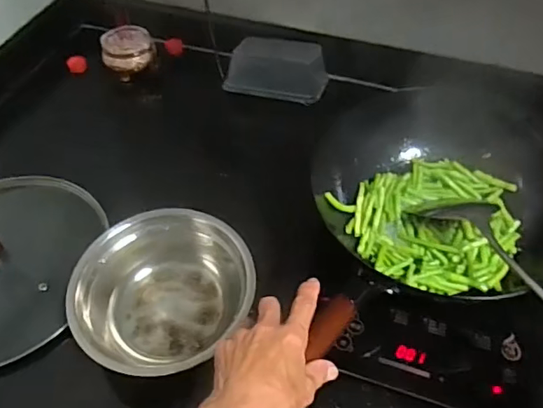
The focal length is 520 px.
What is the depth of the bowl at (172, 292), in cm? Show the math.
Opposite edges: (66, 292), (255, 292)
Physical span ~ 22.4 cm
Apparent span = 255 - 66 = 189 px
Depth = focal length * physical span / apparent span = 520 * 22.4 / 189 = 61.6 cm
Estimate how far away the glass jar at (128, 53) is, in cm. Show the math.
Opposite edges: (101, 53), (156, 53)
Physical span ~ 10.1 cm
Apparent span = 156 - 101 = 55 px
Depth = focal length * physical span / apparent span = 520 * 10.1 / 55 = 95.5 cm
